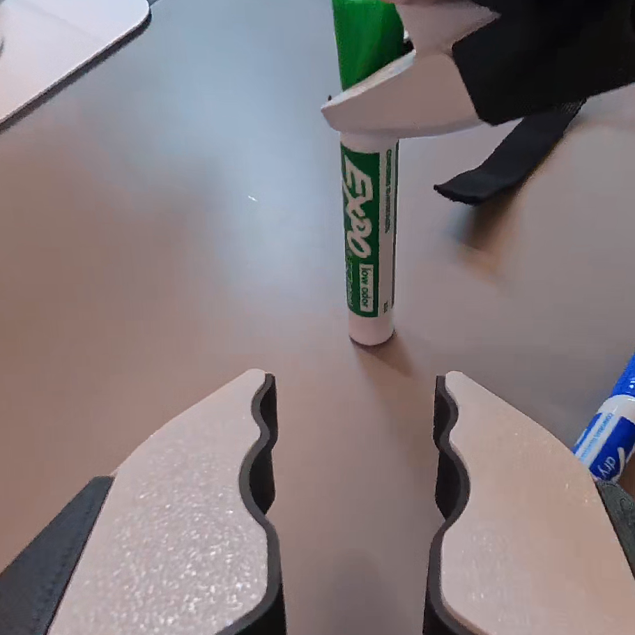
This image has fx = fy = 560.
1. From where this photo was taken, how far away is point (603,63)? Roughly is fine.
It's about 9 centimetres away.
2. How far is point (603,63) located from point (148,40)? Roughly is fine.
It's about 34 centimetres.
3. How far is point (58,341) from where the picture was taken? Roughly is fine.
Roughly 24 centimetres.
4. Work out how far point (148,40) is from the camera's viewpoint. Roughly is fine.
Roughly 38 centimetres from the viewpoint.
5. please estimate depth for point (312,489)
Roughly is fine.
19 centimetres, roughly.
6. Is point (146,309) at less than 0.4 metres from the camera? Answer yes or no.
yes
